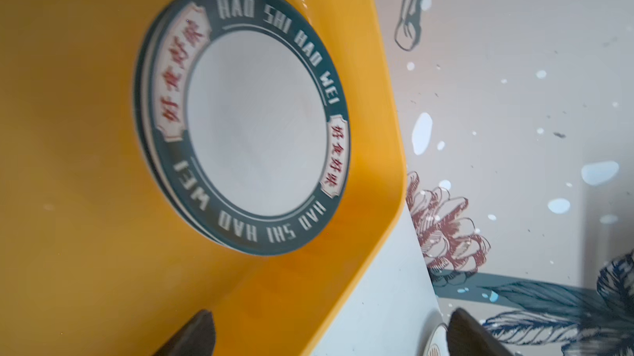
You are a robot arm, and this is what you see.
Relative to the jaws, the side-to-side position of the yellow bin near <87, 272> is 124 mm to the left.
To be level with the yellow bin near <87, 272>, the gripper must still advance 40 mm.
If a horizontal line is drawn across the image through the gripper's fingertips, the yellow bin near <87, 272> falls above it.
